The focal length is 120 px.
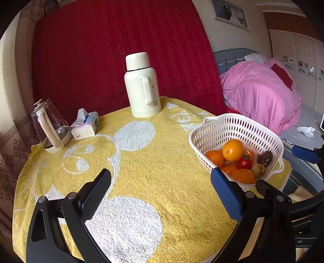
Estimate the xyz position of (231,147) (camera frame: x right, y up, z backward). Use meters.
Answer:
(0.111, -0.022, -0.173)

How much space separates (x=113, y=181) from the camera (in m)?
0.238

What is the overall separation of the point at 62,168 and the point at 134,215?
0.890 feet

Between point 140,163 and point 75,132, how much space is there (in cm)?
29.3

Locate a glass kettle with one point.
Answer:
(50, 127)

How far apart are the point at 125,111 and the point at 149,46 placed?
693 millimetres

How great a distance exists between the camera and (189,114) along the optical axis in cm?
43.3

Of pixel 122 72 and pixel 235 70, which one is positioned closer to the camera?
pixel 122 72

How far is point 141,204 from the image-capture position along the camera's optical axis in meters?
0.191

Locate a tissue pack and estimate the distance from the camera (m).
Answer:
(86,125), 0.384 m

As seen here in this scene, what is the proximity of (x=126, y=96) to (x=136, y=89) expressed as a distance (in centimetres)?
53.2

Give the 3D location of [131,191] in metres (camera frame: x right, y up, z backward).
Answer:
(-0.055, -0.110, -0.215)

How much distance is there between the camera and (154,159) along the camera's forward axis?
27.9 cm

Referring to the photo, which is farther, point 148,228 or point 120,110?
point 120,110

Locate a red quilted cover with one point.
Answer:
[121,40]

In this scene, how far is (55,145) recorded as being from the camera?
1.018 feet

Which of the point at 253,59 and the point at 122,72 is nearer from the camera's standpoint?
the point at 122,72

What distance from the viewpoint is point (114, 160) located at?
0.958 feet

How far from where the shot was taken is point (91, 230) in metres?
0.144

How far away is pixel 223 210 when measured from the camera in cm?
15.5

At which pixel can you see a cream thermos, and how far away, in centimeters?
[141, 85], 40.2 centimeters
